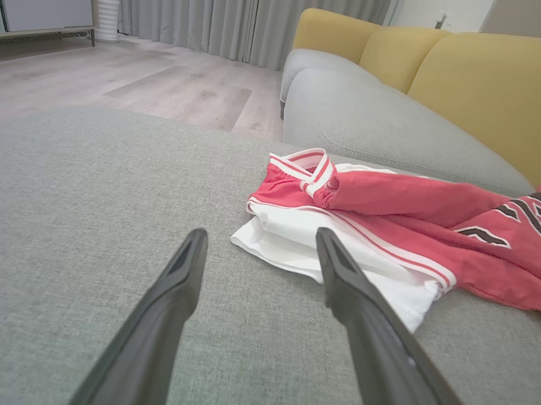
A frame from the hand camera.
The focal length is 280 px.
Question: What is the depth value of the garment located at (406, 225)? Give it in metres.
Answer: 0.221

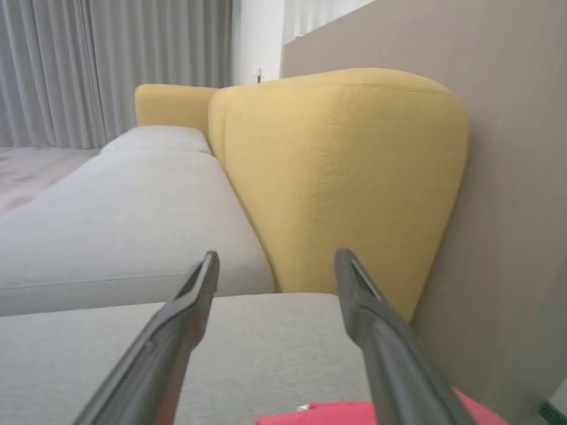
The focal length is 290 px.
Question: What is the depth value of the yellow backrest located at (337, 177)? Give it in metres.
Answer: 0.466

